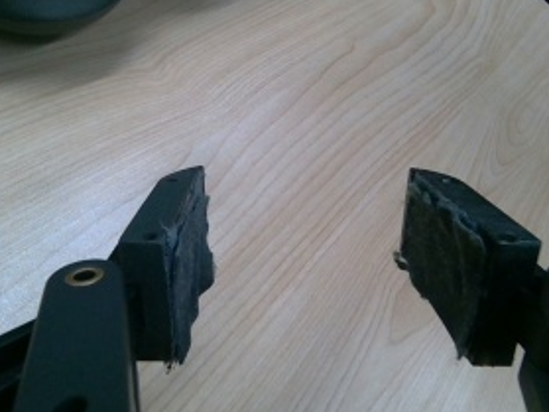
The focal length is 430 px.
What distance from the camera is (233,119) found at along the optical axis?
8.69 inches

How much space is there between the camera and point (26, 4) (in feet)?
0.509

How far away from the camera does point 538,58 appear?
0.411 m

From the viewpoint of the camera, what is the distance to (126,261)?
0.072 m

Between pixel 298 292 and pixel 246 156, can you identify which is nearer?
pixel 298 292

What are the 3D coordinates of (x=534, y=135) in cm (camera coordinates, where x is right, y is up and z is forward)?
(20.7, 5.7, 34.3)

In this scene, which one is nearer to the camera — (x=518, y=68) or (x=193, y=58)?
(x=193, y=58)

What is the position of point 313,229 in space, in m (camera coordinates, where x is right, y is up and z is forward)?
(0.019, -0.012, 0.212)

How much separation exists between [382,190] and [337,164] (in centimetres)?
3.1

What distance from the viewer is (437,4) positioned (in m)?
0.373

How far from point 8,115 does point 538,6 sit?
531 millimetres

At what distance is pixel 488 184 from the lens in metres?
0.289

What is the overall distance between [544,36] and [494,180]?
248mm

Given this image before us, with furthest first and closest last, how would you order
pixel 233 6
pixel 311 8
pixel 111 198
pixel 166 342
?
pixel 311 8, pixel 233 6, pixel 111 198, pixel 166 342

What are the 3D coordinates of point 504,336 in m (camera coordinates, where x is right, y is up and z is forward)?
(0.039, -0.022, 0.074)

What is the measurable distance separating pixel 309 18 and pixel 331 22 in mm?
18

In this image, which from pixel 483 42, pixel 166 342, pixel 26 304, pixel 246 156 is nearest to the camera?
pixel 166 342

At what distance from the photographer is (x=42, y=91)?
0.183 m

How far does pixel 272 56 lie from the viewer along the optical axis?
0.254m

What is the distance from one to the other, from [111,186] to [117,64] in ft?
0.221

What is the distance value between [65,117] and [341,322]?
15.2 cm

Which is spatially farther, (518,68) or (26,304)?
(518,68)

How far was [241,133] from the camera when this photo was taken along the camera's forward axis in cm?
21.9
